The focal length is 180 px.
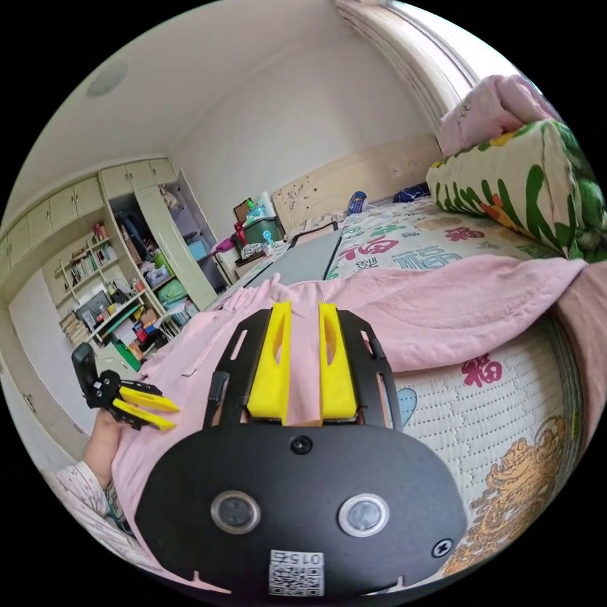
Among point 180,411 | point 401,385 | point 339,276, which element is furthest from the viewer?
point 339,276

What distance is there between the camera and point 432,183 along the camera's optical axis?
0.749 metres

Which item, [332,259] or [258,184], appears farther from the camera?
[258,184]

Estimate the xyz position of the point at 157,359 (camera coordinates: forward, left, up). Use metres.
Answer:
(0.597, 0.621, -0.219)

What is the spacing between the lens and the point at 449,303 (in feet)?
0.800

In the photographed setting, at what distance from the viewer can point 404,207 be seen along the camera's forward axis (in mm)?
1147

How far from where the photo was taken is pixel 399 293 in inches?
11.97

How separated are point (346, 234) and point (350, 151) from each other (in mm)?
1547

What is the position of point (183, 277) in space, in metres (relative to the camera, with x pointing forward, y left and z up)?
(2.536, 1.963, 0.492)

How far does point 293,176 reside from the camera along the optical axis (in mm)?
2022

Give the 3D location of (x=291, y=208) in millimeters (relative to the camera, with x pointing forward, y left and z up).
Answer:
(2228, 157, 1357)

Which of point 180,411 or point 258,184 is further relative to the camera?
point 258,184

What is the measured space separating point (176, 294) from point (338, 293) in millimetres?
2944

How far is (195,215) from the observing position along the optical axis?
2.698 m

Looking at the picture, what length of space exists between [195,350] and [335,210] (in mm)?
2186

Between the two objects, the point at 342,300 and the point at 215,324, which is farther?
the point at 215,324

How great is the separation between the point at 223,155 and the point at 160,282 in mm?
2219

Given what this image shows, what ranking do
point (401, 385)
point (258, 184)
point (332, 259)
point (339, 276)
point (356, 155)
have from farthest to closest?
point (258, 184) > point (356, 155) > point (332, 259) > point (339, 276) > point (401, 385)

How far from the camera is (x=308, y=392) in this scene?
22.0cm

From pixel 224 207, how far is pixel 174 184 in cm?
131.3

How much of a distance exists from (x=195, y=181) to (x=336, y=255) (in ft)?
10.923

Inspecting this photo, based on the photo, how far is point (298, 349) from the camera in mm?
298

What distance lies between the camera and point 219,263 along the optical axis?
262.1 centimetres
